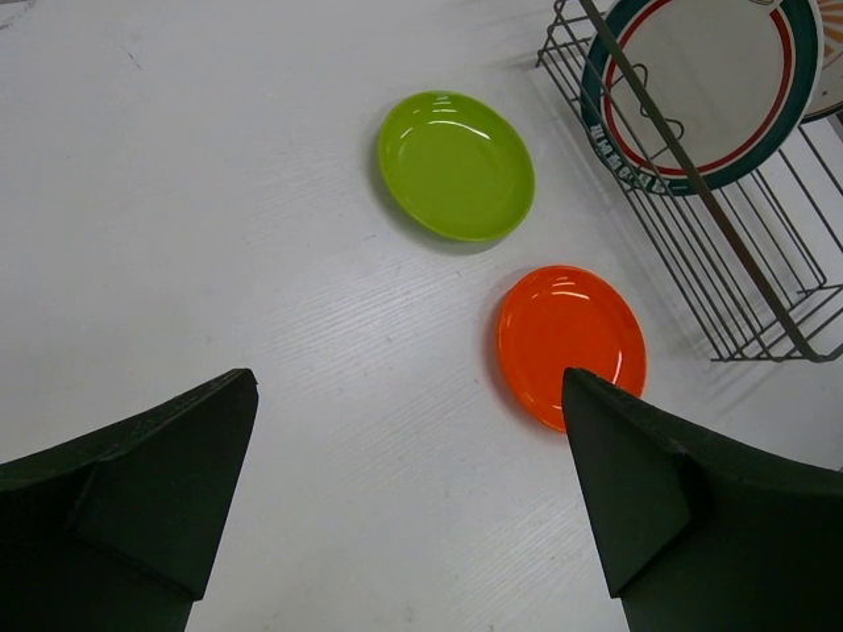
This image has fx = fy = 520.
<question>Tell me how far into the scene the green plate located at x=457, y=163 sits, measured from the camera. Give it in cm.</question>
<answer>47 cm</answer>
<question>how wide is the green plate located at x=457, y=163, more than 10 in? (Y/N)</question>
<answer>N</answer>
